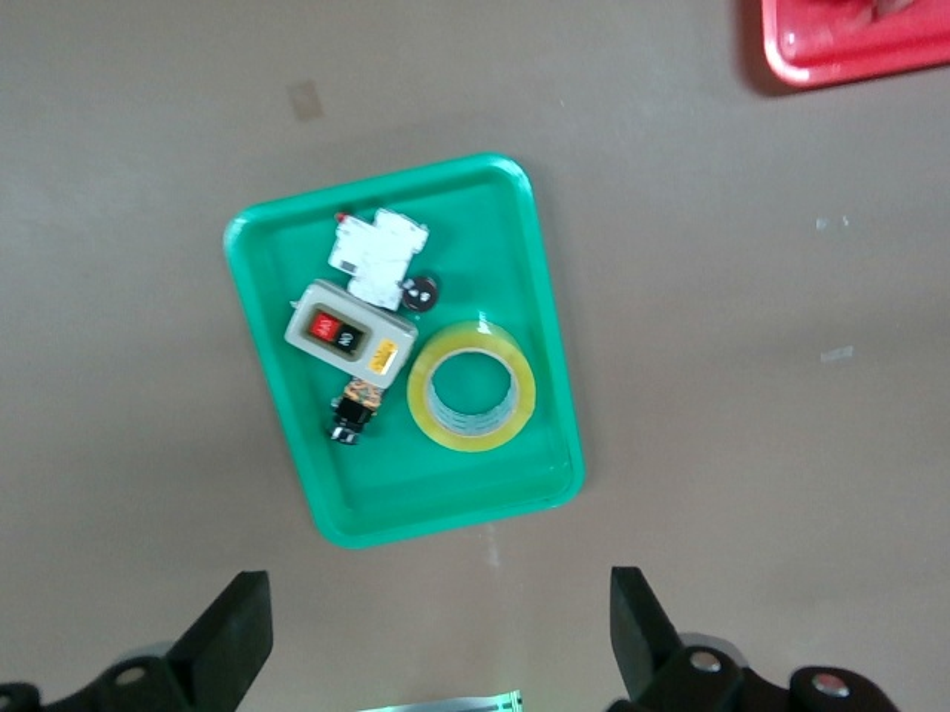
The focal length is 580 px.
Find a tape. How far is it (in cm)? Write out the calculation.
Pixel: (456, 430)
Edges: (472, 322), (472, 451)
Size in pixels = 451 - 322 = 129 px
Real size ≈ 11.7 cm
Distance from the camera = focal length × real size / size in pixels = 580 × 11.7 / 129 = 52.6 cm
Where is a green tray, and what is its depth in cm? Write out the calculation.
Pixel: (394, 488)
Edges: (369, 180), (446, 529)
Size in pixels = √((446 - 369)² + (529 - 180)²) = 357 px
Real size ≈ 33.2 cm
Distance from the camera = focal length × real size / size in pixels = 580 × 33.2 / 357 = 53.9 cm
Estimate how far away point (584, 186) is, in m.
0.51
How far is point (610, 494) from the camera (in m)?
0.59
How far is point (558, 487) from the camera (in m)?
0.56
